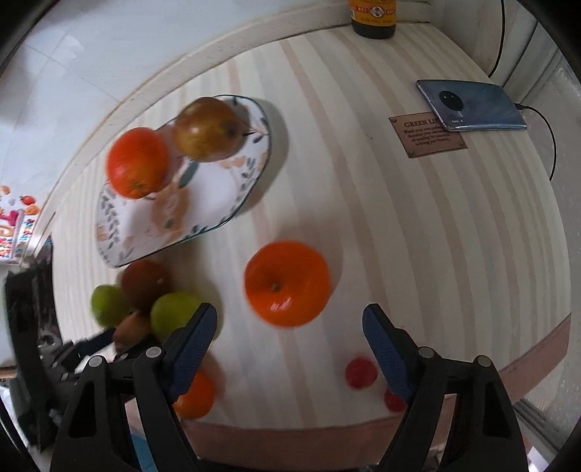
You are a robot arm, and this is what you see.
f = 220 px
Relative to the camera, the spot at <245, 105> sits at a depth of 18.6 cm.
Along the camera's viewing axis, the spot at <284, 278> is 13.9 cm out.
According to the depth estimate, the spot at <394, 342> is 7.4 cm from the camera.
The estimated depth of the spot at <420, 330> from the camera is 15.2 cm.
